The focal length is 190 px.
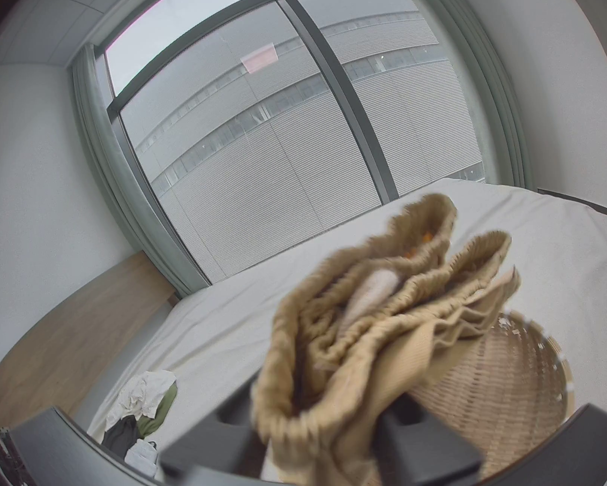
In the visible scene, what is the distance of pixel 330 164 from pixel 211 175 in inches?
29.56

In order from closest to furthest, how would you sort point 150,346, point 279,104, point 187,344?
point 187,344
point 150,346
point 279,104

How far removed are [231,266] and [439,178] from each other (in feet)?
4.80

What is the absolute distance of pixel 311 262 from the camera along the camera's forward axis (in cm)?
78.4

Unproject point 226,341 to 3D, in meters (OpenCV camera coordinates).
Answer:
(-0.247, 0.304, 0.547)

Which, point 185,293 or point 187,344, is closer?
point 187,344

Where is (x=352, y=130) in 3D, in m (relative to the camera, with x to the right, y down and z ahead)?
(0.273, -0.656, 1.019)

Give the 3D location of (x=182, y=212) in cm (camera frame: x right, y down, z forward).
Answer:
(-83.7, -21.9, 123.3)

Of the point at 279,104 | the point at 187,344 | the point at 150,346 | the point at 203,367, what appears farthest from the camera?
the point at 279,104

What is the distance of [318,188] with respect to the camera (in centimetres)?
115.0

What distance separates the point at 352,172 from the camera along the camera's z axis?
1.12 meters

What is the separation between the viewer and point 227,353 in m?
0.49

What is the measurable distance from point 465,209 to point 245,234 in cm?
117.5

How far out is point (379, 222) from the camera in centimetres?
81.9

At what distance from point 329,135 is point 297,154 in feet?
0.73

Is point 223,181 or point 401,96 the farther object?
point 223,181

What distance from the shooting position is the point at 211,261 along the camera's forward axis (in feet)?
4.32

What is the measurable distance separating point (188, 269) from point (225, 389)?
42.24 inches

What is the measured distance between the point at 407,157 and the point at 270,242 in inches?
38.28

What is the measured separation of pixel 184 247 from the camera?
1.28 meters

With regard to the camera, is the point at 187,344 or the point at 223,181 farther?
the point at 223,181

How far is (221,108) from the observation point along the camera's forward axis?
102.6 centimetres

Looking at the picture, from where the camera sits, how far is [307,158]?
110.4 cm
